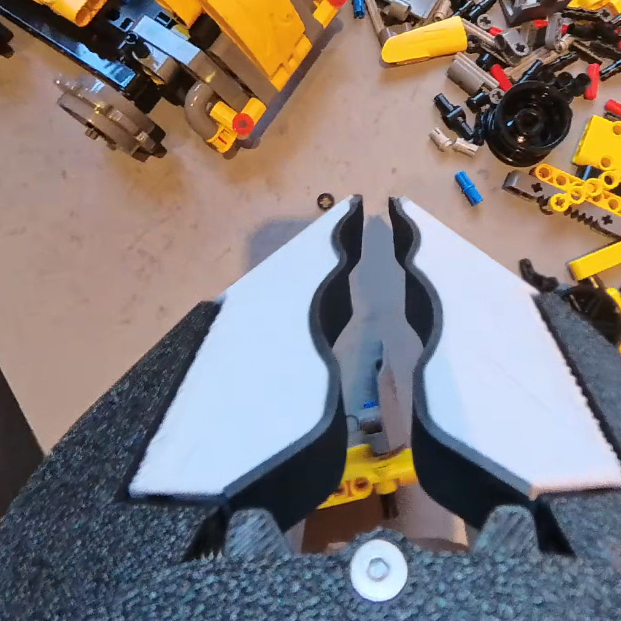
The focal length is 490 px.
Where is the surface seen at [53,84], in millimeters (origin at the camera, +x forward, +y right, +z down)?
(223, -108, -99)

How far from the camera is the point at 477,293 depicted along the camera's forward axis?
0.094 metres

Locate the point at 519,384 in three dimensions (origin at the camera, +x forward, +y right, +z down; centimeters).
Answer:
(7.6, 3.4, 1.1)

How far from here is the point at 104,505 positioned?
6.9 centimetres

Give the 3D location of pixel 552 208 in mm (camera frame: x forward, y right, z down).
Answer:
(187, 101, -42)

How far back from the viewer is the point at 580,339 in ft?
0.269

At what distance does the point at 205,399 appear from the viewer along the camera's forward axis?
8.1 centimetres

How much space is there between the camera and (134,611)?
0.055 m

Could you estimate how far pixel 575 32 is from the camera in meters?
0.191

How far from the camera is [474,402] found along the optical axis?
0.074m

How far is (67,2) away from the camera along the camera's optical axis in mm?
181

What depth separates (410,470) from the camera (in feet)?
0.561
